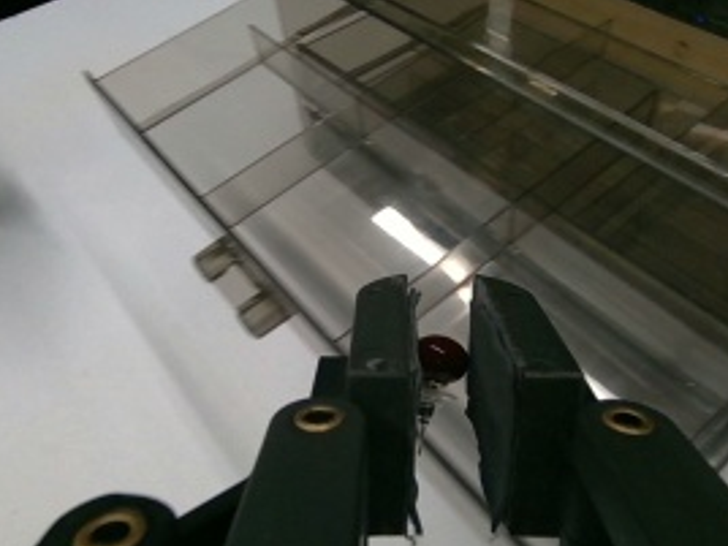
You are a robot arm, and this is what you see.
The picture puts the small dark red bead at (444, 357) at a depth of 94 mm.
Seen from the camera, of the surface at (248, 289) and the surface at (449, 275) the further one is the surface at (449, 275).
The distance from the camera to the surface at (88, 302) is 274 mm.
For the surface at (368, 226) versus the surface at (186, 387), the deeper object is the surface at (368, 226).
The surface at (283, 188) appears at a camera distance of 305 mm.
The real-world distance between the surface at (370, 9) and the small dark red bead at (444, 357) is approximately 151 mm.
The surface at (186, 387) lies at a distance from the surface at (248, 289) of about 99 mm.
